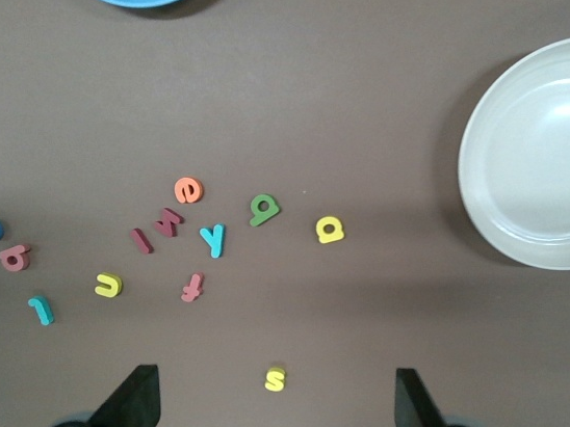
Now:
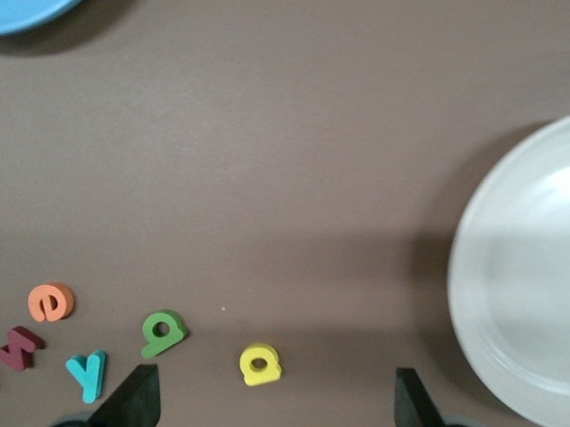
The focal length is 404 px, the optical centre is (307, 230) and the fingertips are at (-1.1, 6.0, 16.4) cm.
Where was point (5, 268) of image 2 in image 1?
[158, 167]
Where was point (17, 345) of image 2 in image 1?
[167, 219]
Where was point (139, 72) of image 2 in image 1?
[245, 26]
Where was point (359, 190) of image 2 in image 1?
[398, 106]
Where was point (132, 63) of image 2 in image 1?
[240, 21]
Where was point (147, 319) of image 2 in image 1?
[253, 199]
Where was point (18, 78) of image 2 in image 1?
[163, 34]
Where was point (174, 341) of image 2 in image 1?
[271, 214]
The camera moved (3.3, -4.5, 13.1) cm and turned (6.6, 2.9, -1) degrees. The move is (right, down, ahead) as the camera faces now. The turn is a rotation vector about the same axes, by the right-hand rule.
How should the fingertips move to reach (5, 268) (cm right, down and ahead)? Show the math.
Same point in image 1: (158, 167)
Lens distortion: small
With the camera's turn undone = (158, 167) rotated by (-6.6, -2.9, 1) degrees = (137, 210)
Disparity in x = 137 - 5 = 132 px
Pixels from centre = 137 - 307 = -170 px
Depth = (focal length * move right - pixels from centre * move ahead) / disparity = (404 * 3.3 - (-170) * 13.1) / 132 = (1333.2 - (-2227)) / 132 = 3560.2 / 132 = 27.0 cm
Right of the camera ≈ -20.4 cm
Down from the camera ≈ 2.6 cm
Offset = (right, down, depth) - fingertips = (-20.4, 2.6, 27.0) - (-1.1, 6.0, 16.4) = (-19.3, -3.4, 10.6) cm
Between the fingers? no
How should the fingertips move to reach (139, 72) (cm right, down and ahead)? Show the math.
Same point in image 1: (245, 26)
Lens distortion: small
With the camera's turn undone = (245, 26) rotated by (-6.6, -2.9, 1) degrees = (231, 79)
Disparity in x = 231 - 139 = 92 px
Pixels from centre = 231 - 307 = -76 px
Depth = (focal length * move right - pixels from centre * move ahead) / disparity = (404 * 3.3 - (-76) * 13.1) / 92 = (1333.2 - (-995.6)) / 92 = 2328.8 / 92 = 25.3 cm
Right of the camera = (x - centre x) * depth / focal length = (139 - 307) * 25.3 / 404 = -10.5 cm
Down from the camera = (y - centre y) * depth / focal length = (72 - 230) * 25.3 / 404 = -9.9 cm
Offset = (right, down, depth) - fingertips = (-10.5, -9.9, 25.3) - (-1.1, 6.0, 16.4) = (-9.4, -15.9, 8.9) cm
Between the fingers? no
